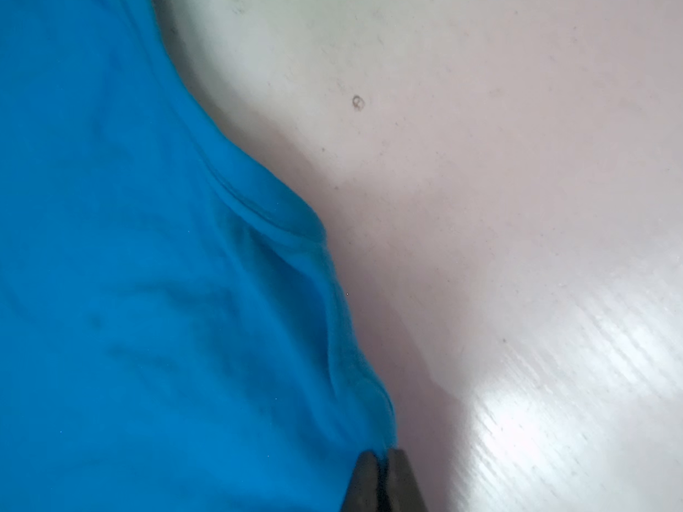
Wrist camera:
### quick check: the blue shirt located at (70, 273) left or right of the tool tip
left

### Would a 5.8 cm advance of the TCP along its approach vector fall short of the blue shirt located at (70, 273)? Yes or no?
yes

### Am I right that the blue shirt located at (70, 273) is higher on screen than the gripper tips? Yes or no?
yes

